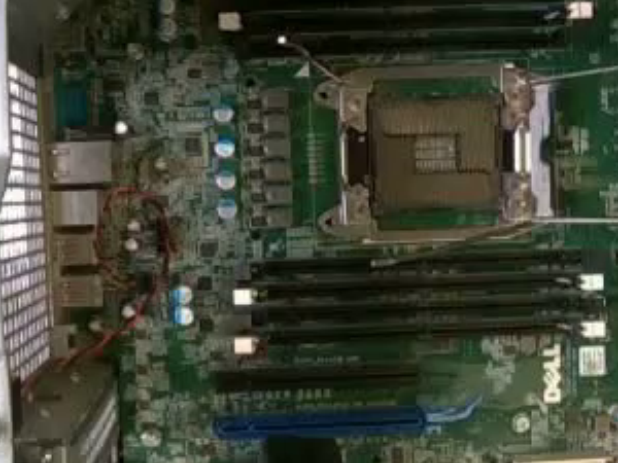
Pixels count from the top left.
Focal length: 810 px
**Question:** What's the distance to the cpu socket from the camera position? Reply in plain English.
**Answer:** The depth of the cpu socket is 35.5cm.

**Question:** What would you say the width of the cpu socket is? Reply in plain English.
**Answer:** Width-wise, the cpu socket comes in at 8.3cm.

